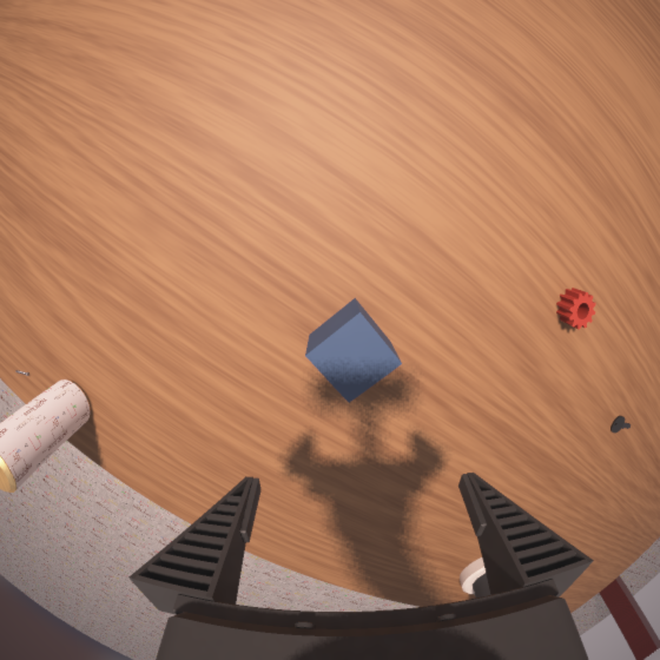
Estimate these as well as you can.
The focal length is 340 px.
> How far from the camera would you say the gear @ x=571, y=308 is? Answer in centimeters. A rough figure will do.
Approximately 24 cm
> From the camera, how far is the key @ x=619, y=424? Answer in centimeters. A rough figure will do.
Approximately 30 cm
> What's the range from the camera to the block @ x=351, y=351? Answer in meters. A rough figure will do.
Approximately 0.22 m
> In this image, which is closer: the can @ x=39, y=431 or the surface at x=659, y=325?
The can @ x=39, y=431
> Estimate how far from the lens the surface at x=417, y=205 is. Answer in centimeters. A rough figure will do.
Approximately 24 cm
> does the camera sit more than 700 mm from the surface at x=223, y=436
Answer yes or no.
No
